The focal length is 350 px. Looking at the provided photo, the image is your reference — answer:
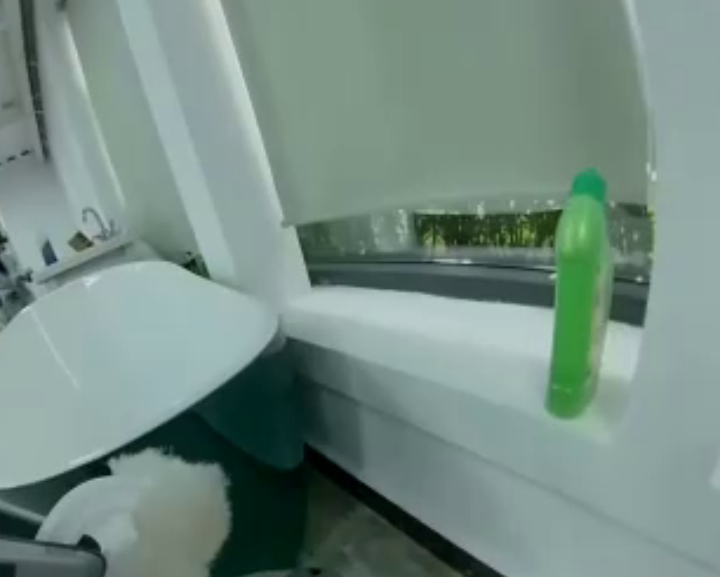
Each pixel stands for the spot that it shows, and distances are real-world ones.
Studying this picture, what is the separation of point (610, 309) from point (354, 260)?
0.620 metres

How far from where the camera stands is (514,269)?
65.6 centimetres

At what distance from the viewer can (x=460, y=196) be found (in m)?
0.539

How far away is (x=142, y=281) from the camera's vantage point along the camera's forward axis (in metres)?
1.082

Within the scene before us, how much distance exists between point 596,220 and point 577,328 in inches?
3.72

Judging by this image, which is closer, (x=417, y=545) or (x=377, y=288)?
(x=417, y=545)

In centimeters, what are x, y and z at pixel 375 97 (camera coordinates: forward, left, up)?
(58.6, -2.9, 31.0)

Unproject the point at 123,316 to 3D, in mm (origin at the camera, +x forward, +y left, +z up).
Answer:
(1011, 758, -53)

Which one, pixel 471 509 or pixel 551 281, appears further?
pixel 551 281

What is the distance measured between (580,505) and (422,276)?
1.737ft

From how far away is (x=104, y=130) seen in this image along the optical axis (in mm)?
1870

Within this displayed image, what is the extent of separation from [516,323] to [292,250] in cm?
59.7

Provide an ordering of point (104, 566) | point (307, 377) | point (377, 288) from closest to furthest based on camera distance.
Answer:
1. point (104, 566)
2. point (307, 377)
3. point (377, 288)

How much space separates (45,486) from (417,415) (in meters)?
0.485

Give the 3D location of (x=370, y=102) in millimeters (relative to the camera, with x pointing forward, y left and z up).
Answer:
(595, -22, 307)

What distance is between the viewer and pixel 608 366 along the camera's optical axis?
1.279 ft

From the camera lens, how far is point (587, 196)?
0.959 ft

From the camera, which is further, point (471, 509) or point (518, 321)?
point (518, 321)

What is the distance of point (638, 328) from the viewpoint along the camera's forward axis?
47.2cm

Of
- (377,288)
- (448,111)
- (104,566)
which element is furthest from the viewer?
(377,288)

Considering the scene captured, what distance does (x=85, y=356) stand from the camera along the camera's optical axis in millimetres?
899

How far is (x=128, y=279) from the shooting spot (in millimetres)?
1105

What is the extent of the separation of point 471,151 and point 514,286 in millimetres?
247
